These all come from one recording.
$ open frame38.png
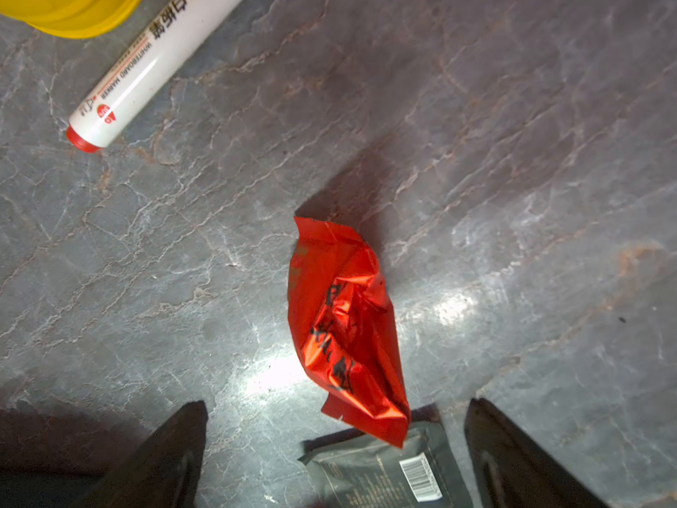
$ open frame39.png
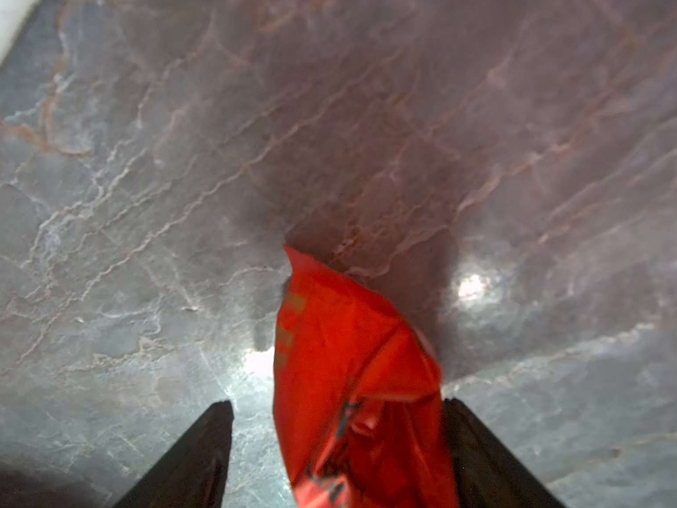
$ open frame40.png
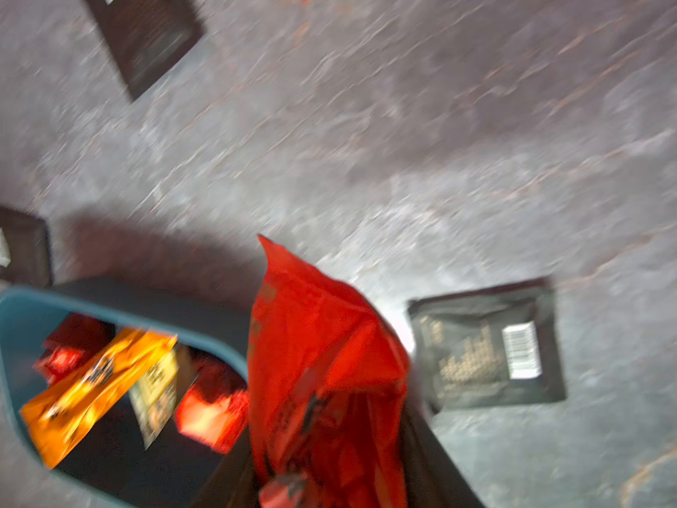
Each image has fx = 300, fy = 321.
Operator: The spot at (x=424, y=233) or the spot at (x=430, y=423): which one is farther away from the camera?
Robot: The spot at (x=430, y=423)
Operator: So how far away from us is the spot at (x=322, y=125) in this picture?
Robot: 20cm
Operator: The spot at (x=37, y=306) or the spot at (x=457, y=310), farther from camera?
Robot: The spot at (x=37, y=306)
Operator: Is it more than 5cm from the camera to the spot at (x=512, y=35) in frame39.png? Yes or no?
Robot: Yes
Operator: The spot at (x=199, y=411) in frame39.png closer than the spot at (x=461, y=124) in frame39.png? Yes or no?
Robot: No
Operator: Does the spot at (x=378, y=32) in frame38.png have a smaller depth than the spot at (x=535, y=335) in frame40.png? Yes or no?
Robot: Yes
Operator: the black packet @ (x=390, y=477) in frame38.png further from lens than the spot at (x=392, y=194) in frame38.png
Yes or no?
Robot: Yes
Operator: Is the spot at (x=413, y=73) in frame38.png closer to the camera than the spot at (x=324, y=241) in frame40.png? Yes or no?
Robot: Yes
